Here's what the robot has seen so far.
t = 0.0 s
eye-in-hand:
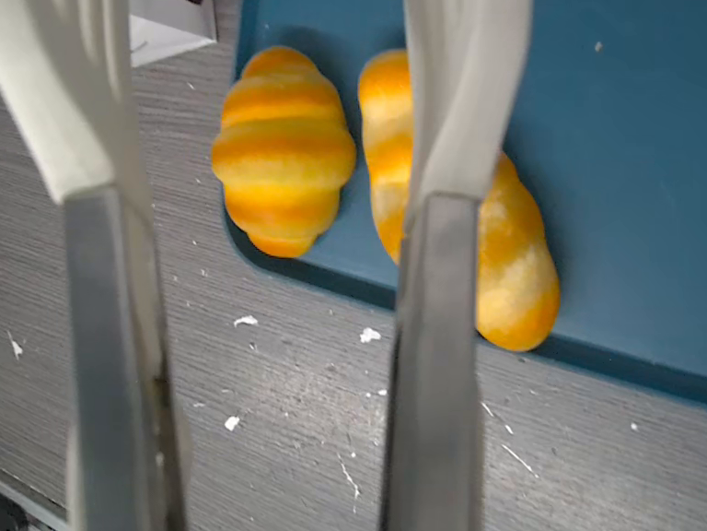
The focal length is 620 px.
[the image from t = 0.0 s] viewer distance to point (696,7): 246 millimetres
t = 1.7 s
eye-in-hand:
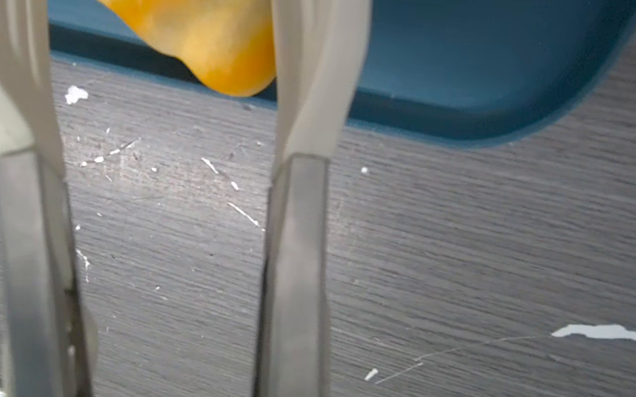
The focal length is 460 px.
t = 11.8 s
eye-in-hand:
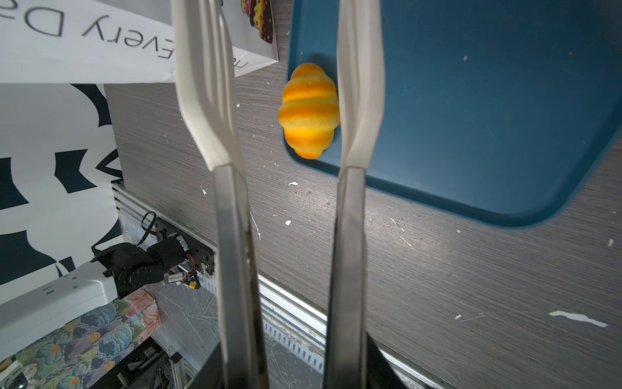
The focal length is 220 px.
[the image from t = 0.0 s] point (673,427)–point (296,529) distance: 201 millimetres
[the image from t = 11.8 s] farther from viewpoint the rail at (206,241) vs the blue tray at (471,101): the rail
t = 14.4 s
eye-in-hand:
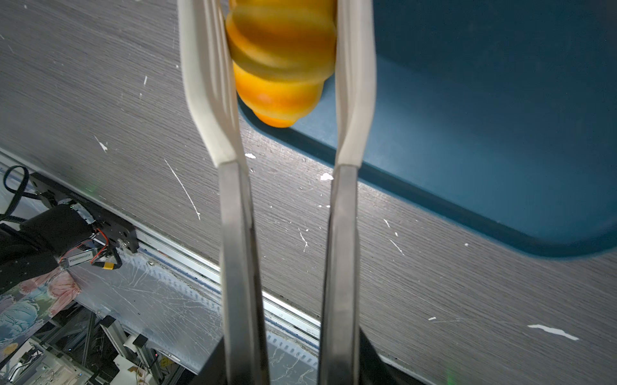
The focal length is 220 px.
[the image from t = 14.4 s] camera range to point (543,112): 116 millimetres
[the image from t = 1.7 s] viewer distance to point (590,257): 209 millimetres
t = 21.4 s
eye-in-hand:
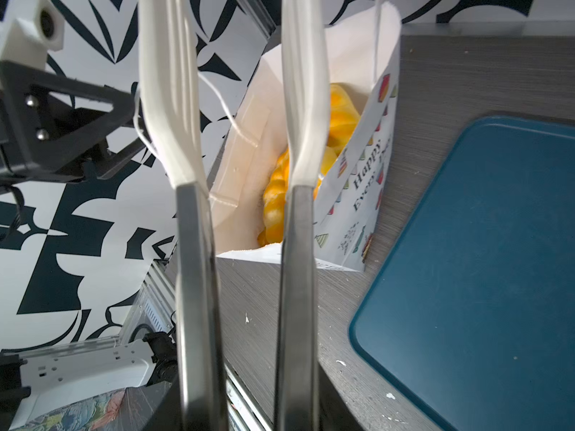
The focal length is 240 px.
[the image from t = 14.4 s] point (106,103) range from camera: 227 millimetres
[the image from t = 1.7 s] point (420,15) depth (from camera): 167 millimetres
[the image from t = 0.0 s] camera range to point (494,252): 252 millimetres
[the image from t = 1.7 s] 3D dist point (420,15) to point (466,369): 149 millimetres
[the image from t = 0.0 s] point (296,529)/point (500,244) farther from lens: point (296,529)
